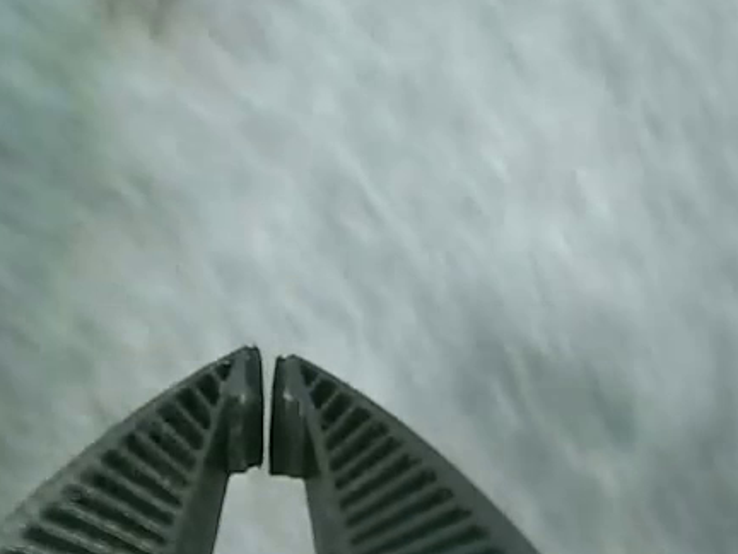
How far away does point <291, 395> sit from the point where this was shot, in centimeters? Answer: Around 11.7 centimeters.
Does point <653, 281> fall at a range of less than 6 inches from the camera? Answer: No.
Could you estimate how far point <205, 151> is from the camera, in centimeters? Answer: Around 21.7 centimeters.
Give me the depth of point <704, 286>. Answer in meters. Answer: Around 0.218 meters.
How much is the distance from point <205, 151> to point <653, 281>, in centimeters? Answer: Around 12.8 centimeters.
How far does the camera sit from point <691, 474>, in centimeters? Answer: Around 21.2 centimeters.
